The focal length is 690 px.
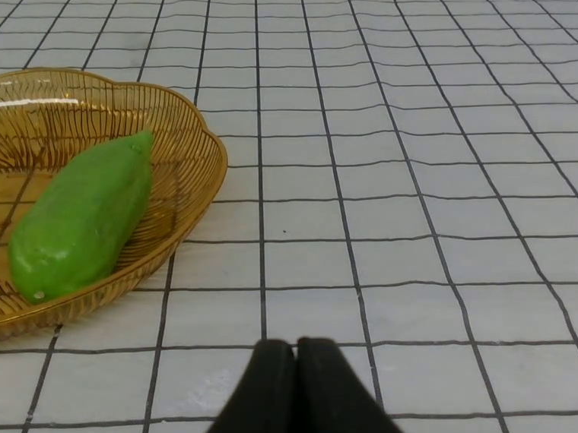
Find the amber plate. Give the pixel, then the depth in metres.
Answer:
(182, 131), 0.421 metres

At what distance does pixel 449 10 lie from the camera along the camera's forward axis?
684mm

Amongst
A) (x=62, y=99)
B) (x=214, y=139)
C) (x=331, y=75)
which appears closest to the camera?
(x=214, y=139)

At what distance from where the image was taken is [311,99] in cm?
52.1

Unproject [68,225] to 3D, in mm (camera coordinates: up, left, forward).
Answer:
(-4, 100, 312)

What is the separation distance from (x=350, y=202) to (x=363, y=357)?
0.405 feet

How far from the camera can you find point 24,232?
311 mm

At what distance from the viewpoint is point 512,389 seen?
11.66 inches

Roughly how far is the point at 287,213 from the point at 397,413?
0.150 metres

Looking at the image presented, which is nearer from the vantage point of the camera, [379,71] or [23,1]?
[379,71]

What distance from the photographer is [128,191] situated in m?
0.356

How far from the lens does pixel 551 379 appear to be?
301mm

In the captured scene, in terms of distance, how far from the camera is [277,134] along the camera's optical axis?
1.567ft

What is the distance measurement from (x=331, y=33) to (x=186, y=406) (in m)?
0.435

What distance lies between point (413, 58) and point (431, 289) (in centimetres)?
29.5

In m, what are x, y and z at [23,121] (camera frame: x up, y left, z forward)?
(0.063, 0.174, 0.450)

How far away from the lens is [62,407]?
11.17 inches

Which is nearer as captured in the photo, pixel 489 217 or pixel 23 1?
pixel 489 217
